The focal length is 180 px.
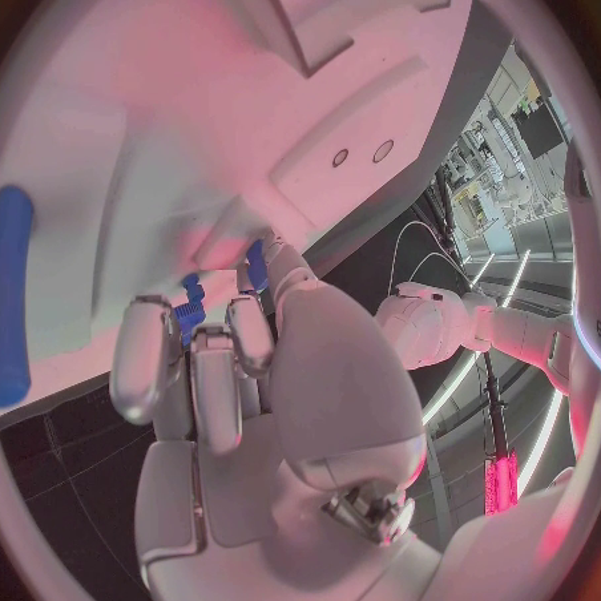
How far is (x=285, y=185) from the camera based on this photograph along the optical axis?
0.096 metres

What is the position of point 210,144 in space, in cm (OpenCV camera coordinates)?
(-3.4, -5.0, 5.5)

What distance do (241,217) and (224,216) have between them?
0.034ft

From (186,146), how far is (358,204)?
0.205 m

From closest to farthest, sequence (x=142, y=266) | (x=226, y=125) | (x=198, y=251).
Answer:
(x=226, y=125)
(x=142, y=266)
(x=198, y=251)

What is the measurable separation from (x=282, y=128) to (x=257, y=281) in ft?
0.268

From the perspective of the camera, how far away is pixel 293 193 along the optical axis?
4.17 inches

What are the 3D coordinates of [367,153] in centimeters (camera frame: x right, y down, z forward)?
(5.1, -8.8, 11.4)

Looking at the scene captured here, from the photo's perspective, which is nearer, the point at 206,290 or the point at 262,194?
the point at 262,194

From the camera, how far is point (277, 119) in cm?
6.4

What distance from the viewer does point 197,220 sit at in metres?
0.083

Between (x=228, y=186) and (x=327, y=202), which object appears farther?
(x=327, y=202)

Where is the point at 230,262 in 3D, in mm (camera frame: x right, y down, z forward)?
(-53, -23, 130)

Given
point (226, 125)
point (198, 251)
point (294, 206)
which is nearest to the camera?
point (226, 125)

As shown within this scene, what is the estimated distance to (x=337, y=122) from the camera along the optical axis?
7.7 cm

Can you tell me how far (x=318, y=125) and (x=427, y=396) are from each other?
1480mm

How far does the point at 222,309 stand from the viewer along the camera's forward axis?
23.3cm

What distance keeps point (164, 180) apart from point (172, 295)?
0.305 ft

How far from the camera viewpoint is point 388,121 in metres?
0.091

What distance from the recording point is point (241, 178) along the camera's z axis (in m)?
0.081

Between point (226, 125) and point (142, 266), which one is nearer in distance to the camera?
point (226, 125)

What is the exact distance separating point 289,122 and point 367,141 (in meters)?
0.063

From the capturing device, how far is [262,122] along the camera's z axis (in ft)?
0.201
